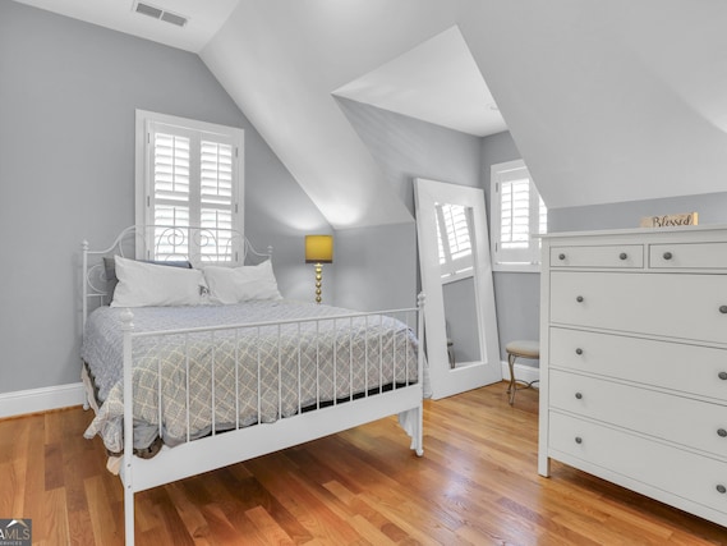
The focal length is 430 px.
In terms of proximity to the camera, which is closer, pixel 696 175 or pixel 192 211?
pixel 696 175

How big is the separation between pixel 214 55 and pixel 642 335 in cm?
367

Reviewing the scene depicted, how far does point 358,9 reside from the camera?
2432 millimetres

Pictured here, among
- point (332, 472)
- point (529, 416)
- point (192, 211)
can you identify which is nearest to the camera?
point (332, 472)

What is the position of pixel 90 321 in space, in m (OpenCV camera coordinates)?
(-1.89, 0.33, 2.93)

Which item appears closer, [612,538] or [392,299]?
[612,538]

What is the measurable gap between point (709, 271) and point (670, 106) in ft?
3.07

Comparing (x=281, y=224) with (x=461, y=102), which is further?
(x=281, y=224)

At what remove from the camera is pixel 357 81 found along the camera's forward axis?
113 inches

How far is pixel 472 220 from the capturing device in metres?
3.89

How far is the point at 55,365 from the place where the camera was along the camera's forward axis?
307 centimetres

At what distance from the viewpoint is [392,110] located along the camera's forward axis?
3.40 meters

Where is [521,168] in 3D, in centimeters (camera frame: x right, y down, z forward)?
(137, -91, 372)

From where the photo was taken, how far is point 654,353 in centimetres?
182

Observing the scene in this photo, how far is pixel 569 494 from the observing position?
6.63ft

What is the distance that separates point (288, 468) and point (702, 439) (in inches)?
72.7

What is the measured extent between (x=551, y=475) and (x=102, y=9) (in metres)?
4.16

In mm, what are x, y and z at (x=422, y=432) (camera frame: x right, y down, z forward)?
(344, 938, 2517)

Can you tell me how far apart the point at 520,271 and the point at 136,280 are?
121 inches

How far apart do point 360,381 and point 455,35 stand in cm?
192

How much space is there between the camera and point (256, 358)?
1837mm

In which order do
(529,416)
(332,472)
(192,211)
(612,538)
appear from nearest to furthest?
(612,538)
(332,472)
(529,416)
(192,211)

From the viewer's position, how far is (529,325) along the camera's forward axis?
3721 millimetres
